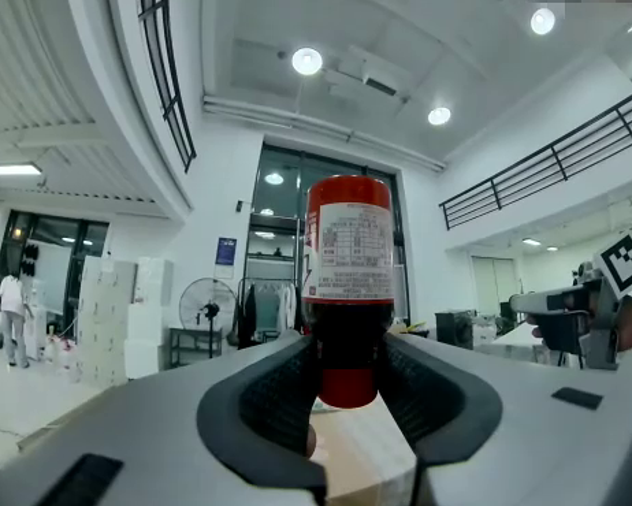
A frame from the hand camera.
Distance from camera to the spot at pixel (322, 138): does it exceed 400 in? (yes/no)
No
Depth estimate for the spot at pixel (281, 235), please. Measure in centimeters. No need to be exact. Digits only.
415
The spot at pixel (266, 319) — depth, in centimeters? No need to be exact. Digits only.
366
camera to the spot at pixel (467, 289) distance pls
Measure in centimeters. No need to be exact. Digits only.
494
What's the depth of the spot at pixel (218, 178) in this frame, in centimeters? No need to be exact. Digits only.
363
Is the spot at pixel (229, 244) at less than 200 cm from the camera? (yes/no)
No
